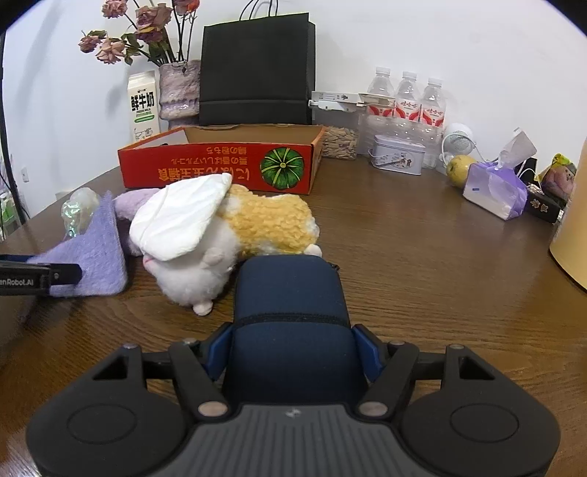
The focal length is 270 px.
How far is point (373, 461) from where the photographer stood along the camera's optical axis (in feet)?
0.131

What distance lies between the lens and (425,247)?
0.861ft

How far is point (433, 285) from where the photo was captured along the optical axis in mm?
213

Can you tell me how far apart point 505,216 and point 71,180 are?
1449mm

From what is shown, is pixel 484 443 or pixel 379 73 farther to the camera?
pixel 379 73

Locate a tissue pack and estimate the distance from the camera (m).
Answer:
[493, 191], 0.351 m

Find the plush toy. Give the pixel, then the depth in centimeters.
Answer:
(235, 228), 19.6 centimeters

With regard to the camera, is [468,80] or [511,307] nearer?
[511,307]

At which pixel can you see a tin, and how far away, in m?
[398,156], 0.479 m

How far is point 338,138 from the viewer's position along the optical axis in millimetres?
518

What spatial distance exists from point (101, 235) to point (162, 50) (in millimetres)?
545

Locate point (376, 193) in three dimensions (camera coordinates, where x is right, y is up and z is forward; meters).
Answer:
(0.124, 0.106, 0.384)

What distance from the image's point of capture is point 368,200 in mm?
358

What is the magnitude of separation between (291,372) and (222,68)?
0.613 m

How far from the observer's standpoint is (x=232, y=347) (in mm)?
117

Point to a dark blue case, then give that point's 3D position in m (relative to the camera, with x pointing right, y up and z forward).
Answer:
(290,294), at (-0.002, -0.015, 0.140)

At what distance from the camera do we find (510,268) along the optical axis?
23.8 cm

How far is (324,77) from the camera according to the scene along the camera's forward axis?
532 mm

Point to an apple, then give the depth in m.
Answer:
[460, 169], 0.421 m

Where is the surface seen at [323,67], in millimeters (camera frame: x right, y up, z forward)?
(71, 465, 517)

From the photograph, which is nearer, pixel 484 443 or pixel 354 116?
pixel 484 443

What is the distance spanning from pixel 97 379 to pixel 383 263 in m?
0.227
